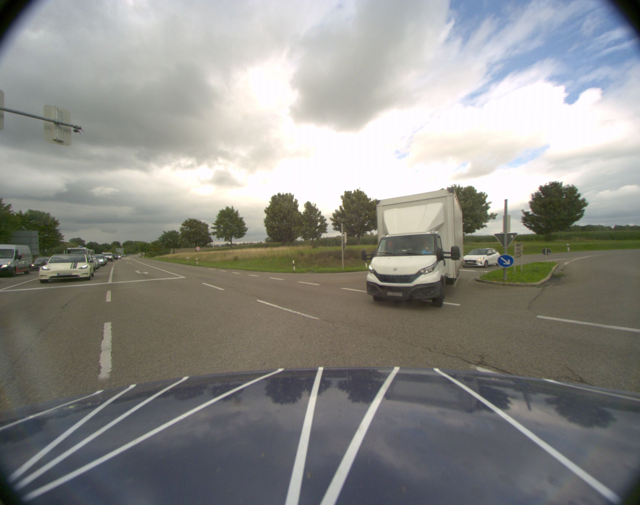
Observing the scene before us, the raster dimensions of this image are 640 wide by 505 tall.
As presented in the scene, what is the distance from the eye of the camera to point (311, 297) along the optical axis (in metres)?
8.43

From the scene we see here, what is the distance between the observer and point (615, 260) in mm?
20829

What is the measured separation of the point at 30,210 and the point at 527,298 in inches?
2978

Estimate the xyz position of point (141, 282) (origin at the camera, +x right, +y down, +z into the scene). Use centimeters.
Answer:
(-1052, 161, 1312)

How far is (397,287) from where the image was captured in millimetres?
6279

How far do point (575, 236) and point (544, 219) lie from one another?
17636mm

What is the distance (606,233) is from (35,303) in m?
83.2

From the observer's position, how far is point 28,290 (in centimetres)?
1064

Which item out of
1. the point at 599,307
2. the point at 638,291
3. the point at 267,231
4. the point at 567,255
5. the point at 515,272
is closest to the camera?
the point at 599,307

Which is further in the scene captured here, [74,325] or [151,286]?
[151,286]

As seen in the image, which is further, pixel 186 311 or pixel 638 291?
pixel 638 291

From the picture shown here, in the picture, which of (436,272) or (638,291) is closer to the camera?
(436,272)

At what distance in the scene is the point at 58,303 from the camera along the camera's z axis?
7.74 metres

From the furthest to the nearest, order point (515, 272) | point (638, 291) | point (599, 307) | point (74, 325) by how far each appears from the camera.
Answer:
point (515, 272), point (638, 291), point (599, 307), point (74, 325)

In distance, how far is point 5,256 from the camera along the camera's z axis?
55.6 feet

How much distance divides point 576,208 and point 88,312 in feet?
196

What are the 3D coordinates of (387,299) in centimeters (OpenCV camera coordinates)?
(227, 155, 773)

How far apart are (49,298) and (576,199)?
6358cm

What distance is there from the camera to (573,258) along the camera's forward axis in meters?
23.1

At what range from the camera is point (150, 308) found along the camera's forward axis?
22.6 feet

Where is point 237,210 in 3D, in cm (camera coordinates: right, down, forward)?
(-1716, -920, 4634)

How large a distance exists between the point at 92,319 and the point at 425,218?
10037 mm

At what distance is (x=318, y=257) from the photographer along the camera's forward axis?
2216 centimetres
